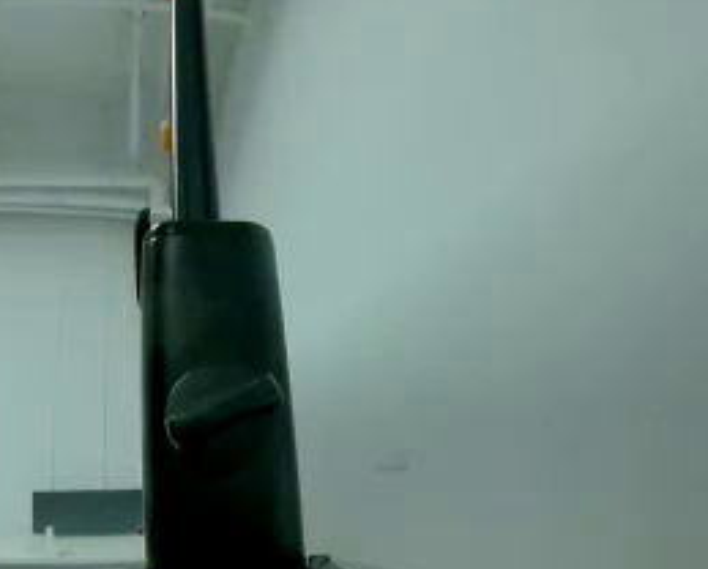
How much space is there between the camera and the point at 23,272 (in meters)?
1.934

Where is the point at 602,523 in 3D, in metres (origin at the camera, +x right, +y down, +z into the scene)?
(0.284, 0.240, 0.397)

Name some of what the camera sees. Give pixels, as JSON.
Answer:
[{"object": "whiteboard", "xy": [671, 206]}]

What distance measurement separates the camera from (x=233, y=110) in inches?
84.57

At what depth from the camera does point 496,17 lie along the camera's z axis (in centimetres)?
60.9

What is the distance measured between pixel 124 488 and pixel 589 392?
2.105m

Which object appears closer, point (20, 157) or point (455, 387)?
point (455, 387)

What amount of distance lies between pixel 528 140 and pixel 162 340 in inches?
23.10

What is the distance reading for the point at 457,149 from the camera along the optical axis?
27.17 inches

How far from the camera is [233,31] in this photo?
2.109 m

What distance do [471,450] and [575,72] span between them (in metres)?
0.512

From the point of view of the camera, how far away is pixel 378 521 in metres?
0.755

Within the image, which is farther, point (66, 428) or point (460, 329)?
point (66, 428)

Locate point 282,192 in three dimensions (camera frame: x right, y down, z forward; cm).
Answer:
(-23.2, -31.5, 141.2)

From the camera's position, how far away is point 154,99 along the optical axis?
2.175 metres

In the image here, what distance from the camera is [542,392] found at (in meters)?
0.507

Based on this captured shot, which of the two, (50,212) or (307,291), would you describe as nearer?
(307,291)

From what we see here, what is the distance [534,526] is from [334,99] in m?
1.030
